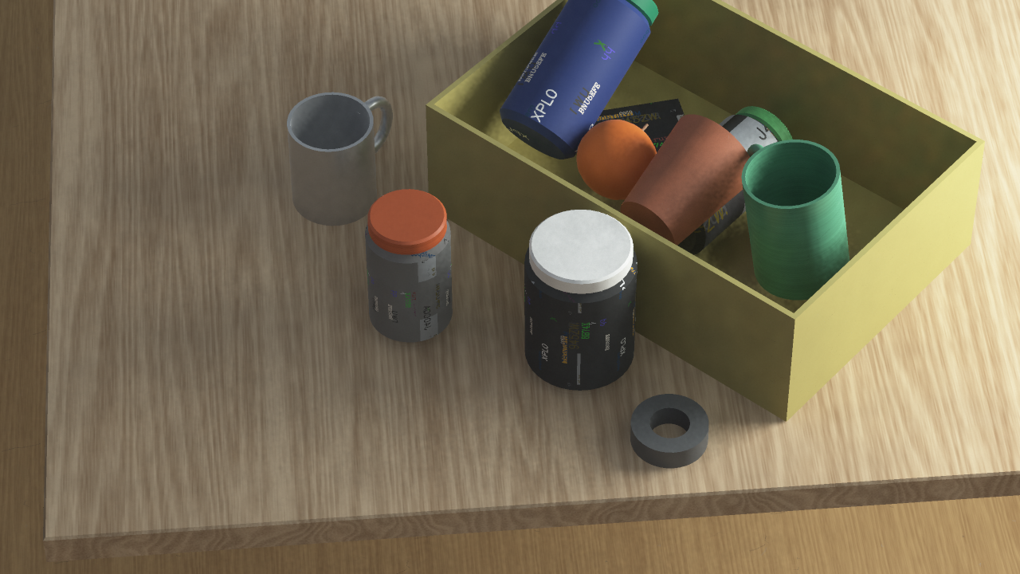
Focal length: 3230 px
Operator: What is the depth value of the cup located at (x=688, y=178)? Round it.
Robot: 2.6 meters.
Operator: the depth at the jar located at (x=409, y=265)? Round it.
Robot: 2.6 meters.
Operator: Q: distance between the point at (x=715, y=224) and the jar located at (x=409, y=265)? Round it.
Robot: 0.3 meters.
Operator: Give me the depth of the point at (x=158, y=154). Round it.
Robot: 2.8 meters.
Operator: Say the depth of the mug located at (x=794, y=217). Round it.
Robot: 2.5 meters.
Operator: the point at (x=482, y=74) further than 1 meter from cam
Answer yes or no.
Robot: Yes.
